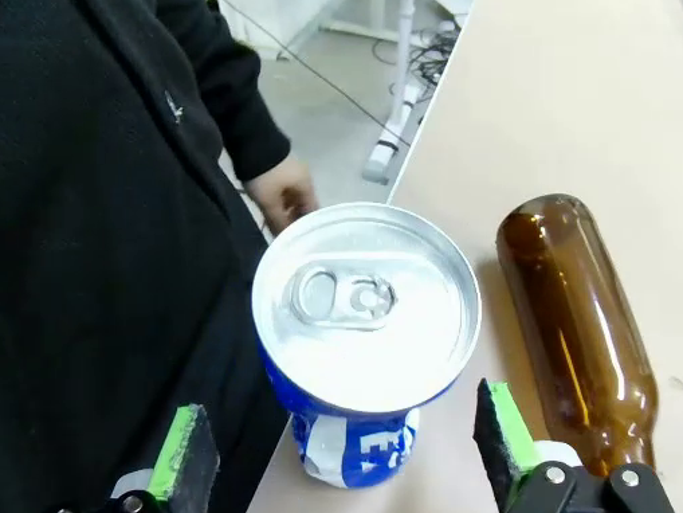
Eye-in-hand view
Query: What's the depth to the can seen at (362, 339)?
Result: 10.4 centimeters
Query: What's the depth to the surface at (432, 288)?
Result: 11.1 centimeters
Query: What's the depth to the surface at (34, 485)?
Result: 13.6 centimeters
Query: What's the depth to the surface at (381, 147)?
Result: 153.2 centimeters
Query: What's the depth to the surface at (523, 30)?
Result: 40.5 centimeters
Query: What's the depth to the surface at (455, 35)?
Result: 194.8 centimeters
